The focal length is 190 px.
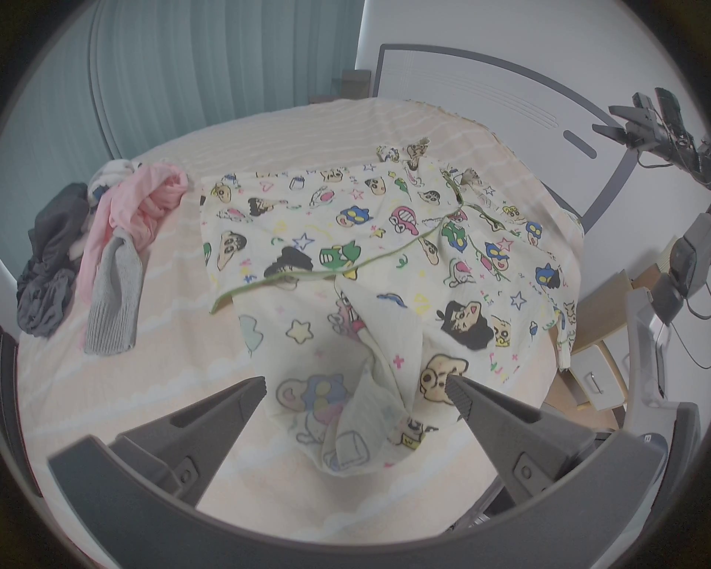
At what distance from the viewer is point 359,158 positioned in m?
0.40

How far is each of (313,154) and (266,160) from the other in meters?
0.11

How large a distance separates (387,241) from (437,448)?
0.698 feet

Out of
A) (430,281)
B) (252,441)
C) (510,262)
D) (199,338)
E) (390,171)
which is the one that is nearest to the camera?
(252,441)

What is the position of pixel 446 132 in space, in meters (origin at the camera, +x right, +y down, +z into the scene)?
(0.296, -0.493, 0.481)

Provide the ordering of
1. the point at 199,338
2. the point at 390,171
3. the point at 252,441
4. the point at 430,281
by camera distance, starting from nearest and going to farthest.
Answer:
the point at 252,441, the point at 199,338, the point at 430,281, the point at 390,171

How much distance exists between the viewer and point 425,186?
336 millimetres

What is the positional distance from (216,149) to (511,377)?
80.9 cm

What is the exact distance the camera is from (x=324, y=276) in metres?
0.19

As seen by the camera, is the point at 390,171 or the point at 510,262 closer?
the point at 510,262

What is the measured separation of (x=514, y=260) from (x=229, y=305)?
37.8 centimetres

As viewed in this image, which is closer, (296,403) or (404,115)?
(296,403)

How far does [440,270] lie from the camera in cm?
21.8

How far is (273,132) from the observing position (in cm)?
50.9

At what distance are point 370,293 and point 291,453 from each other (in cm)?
14.2

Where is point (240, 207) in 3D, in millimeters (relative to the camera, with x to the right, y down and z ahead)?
(-173, -116, 252)

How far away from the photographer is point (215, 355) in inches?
5.61

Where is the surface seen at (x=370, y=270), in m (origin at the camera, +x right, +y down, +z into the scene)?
(0.016, -0.015, 0.199)

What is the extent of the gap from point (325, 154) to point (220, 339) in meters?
0.43

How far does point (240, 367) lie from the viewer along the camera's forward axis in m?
0.14

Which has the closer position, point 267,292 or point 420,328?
point 420,328

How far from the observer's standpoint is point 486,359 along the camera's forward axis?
12.3cm

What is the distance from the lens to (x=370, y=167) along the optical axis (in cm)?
34.1
